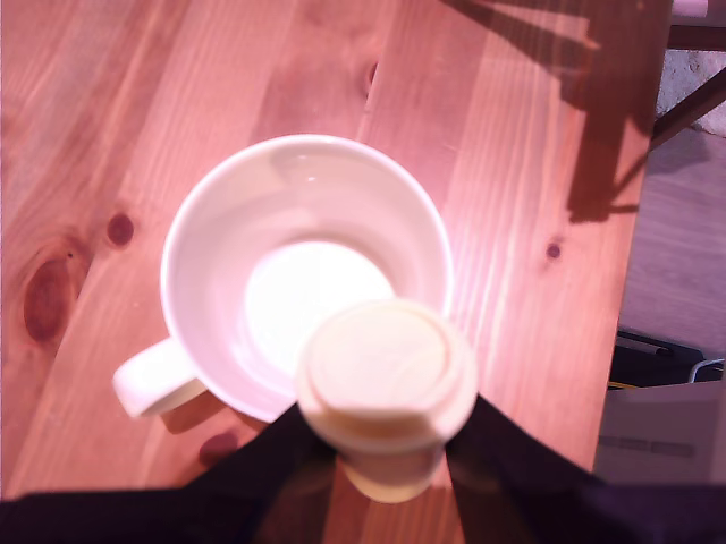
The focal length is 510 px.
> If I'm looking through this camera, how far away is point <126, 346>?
From the lens, point <126, 346> is about 21.1 cm away.
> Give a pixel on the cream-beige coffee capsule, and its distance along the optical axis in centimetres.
<387, 380>, 8.4 cm
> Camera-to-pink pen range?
I can't find the pink pen in this picture.
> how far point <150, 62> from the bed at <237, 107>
The camera can't see the bed from here.
